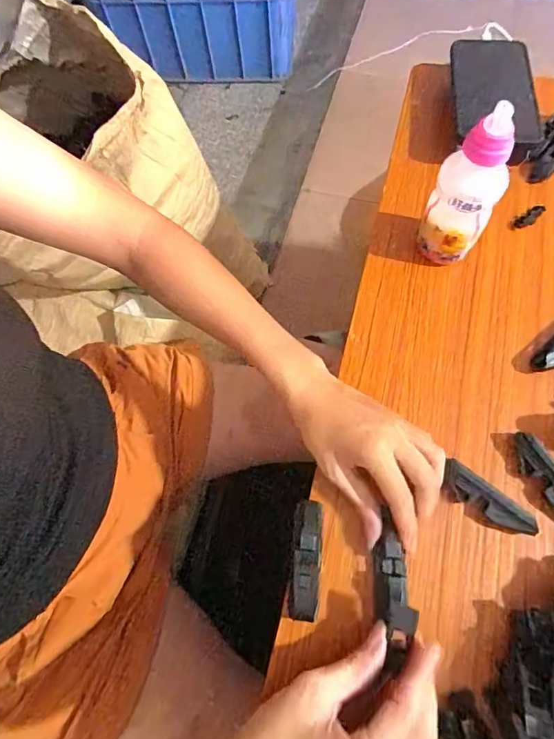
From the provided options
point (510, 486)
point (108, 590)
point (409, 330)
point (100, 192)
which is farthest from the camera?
point (108, 590)

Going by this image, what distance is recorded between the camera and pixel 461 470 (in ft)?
1.182

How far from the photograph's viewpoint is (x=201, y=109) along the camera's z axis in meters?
1.450

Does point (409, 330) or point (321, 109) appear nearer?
point (409, 330)

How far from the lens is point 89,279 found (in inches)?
27.76

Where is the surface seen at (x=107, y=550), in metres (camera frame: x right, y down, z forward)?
(-0.165, 0.171, 0.493)

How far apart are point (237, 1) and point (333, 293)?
36.94 inches

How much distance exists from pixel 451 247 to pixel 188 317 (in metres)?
0.236

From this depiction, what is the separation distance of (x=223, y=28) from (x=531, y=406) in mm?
1520

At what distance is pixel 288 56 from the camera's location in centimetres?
147.4

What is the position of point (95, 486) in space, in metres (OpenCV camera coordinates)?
(-0.183, 0.113, 0.499)

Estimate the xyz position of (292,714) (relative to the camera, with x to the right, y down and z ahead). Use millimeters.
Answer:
(8, 184, 288)

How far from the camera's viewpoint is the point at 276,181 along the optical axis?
1.350 meters

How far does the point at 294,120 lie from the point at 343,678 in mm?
1591

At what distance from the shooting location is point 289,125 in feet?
4.925

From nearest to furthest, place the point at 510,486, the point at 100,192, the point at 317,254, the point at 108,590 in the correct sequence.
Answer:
the point at 100,192, the point at 510,486, the point at 108,590, the point at 317,254

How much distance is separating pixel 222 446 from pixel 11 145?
1.372ft

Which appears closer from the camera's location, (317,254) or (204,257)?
(204,257)

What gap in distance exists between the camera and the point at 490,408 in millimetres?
394

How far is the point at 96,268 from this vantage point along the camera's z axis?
689 mm

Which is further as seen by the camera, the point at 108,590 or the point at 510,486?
the point at 108,590

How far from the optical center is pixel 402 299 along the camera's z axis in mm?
431

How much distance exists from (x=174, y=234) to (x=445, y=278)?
25.1 cm
